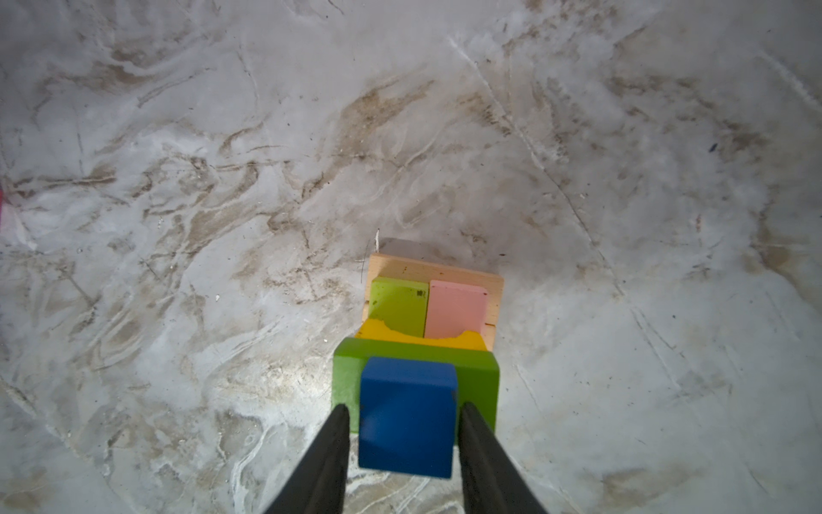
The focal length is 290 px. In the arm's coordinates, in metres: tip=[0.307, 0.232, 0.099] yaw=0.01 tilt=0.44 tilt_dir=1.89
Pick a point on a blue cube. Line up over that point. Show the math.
Blue cube: at (406, 389)
Where the gripper would land: (401, 418)
Gap right in the picture ≈ 0.003 m
Gap up in the picture ≈ 0.013 m
Picture right, in the arm's axes = (cos(yaw), sin(yaw)) = (cos(0.01), sin(0.01)) = (1.000, 0.010)
Picture up, in the arm's axes = (-sin(yaw), cos(yaw)) = (-0.010, 1.000)
Move = gap right × picture right + gap up × picture up = 0.003 × (1.000, 0.010) + 0.013 × (-0.010, 1.000) = (0.003, 0.013) m
Target = tip + move = (0.307, 0.232) + (0.003, 0.013) = (0.310, 0.245) m
Distance to move = √(0.003² + 0.013²) = 0.013 m
Already lined up (within 0.02 m)? 0.013 < 0.02, so yes
